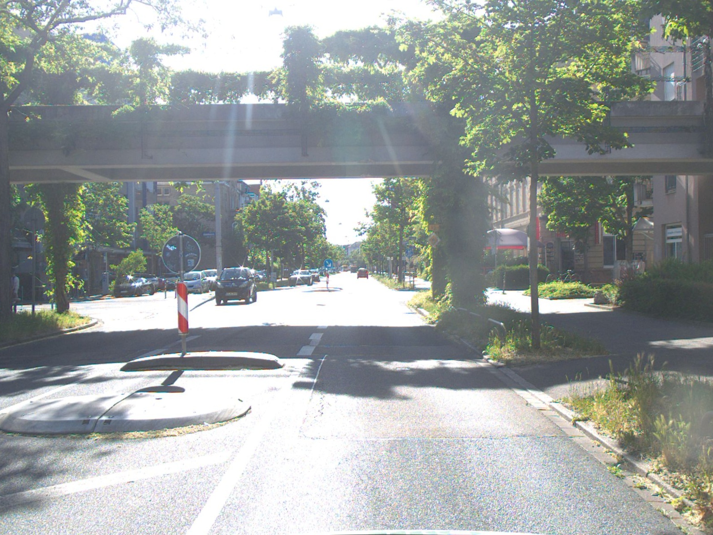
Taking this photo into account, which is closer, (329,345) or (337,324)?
(329,345)

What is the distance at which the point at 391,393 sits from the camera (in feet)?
29.3

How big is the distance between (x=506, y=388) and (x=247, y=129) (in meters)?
15.4

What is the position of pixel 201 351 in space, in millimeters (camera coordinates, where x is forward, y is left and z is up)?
(13627, 2908, -1498)

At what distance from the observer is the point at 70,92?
26.1m

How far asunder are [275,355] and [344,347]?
2449mm

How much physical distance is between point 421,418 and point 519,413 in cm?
105

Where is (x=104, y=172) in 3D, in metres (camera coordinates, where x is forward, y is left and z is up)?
(25.18, 8.70, 3.11)

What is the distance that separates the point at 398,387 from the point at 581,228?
3782 centimetres

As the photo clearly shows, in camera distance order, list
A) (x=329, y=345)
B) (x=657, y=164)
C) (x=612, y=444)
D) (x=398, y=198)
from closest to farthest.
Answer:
1. (x=612, y=444)
2. (x=329, y=345)
3. (x=657, y=164)
4. (x=398, y=198)

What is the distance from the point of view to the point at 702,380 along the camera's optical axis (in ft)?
25.0

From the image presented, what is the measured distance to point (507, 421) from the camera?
7.15 meters

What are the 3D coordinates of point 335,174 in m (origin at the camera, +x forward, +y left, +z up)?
(26.06, 0.74, 3.19)

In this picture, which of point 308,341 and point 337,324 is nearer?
point 308,341

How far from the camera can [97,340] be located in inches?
684

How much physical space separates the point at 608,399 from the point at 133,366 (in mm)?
7191

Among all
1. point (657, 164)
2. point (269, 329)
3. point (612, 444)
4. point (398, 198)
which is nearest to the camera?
point (612, 444)

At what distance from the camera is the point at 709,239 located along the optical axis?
27041mm

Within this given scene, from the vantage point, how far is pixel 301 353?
13.1m

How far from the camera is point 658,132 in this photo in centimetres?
2221

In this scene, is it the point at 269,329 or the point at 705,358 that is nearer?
the point at 705,358

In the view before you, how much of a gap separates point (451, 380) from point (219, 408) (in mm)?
3664

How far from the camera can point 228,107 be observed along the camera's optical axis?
22.0m
